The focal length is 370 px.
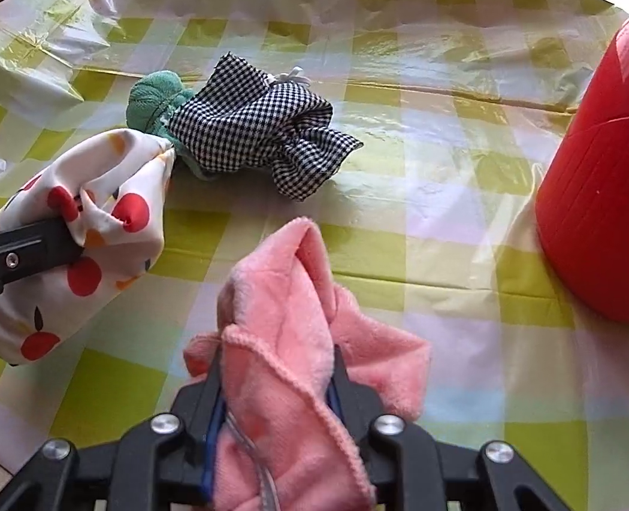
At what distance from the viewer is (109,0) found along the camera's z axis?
0.400m

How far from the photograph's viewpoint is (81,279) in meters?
0.124

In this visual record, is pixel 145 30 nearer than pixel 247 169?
No

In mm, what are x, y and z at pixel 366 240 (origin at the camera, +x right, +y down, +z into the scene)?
(32, -9, 221)

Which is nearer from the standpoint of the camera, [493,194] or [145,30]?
[493,194]

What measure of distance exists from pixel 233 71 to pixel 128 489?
23.4cm

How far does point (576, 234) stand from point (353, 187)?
0.152 metres

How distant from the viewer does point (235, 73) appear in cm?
21.8

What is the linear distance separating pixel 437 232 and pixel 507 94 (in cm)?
24.5

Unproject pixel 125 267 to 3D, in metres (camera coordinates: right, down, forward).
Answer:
(-0.075, 0.005, 0.133)

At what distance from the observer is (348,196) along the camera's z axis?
0.246 metres

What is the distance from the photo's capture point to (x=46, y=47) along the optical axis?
325 mm

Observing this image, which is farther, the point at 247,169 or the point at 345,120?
the point at 345,120

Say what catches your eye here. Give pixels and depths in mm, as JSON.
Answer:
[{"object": "pink towel", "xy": [292, 368], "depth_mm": 87}, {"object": "green towel", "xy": [154, 99], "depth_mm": 230}, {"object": "checked cloth", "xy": [256, 129], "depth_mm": 203}]

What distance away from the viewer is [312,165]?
0.680 feet

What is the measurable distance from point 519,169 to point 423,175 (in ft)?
0.308

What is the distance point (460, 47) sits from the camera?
378 mm

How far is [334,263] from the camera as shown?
210 millimetres
